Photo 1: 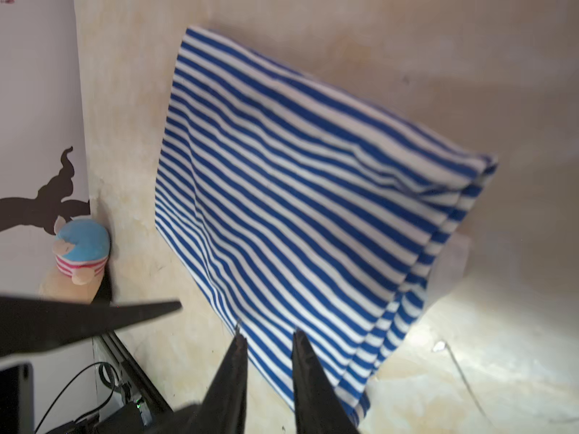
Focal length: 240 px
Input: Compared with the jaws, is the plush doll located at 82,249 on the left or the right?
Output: left
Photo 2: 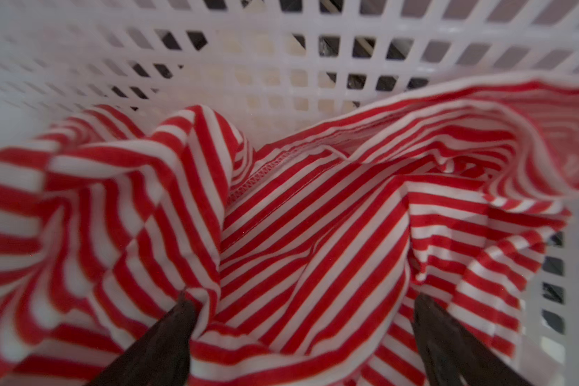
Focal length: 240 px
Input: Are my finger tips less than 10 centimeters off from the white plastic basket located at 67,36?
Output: no
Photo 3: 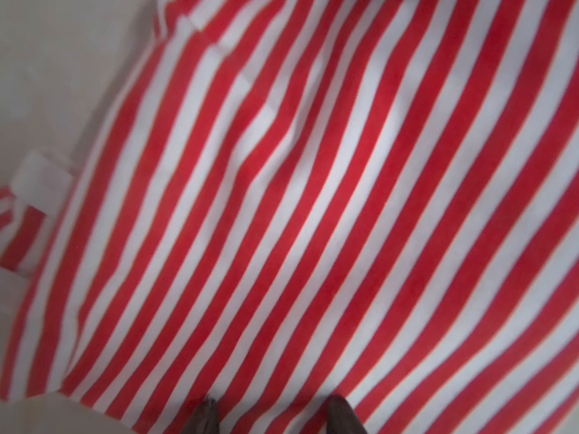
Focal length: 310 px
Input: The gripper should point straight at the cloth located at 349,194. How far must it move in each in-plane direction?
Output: 2.5 centimeters to the right / 6.0 centimeters up
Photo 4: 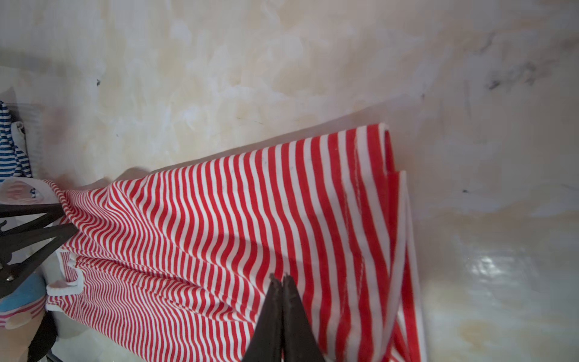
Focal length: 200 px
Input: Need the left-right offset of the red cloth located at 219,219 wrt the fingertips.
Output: 4.5 centimeters to the left
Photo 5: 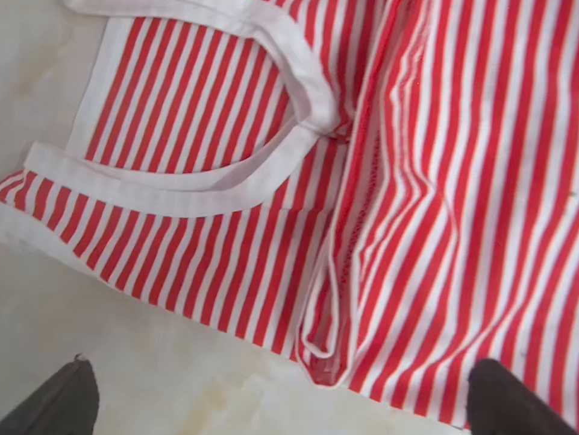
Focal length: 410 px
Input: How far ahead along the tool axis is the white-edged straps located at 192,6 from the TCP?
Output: 17.6 centimeters
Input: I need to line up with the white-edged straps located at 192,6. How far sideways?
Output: 4.2 centimeters to the left
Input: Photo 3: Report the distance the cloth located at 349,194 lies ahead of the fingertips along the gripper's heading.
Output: 2.4 centimeters
